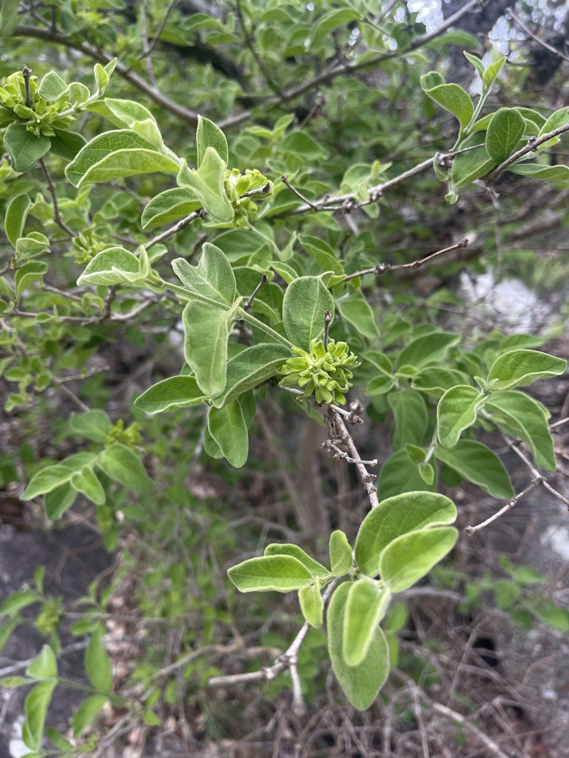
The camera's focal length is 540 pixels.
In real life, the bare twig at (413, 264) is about 5 centimeters long.
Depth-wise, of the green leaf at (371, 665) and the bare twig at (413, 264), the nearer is the green leaf.
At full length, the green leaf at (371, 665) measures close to 3 centimeters.
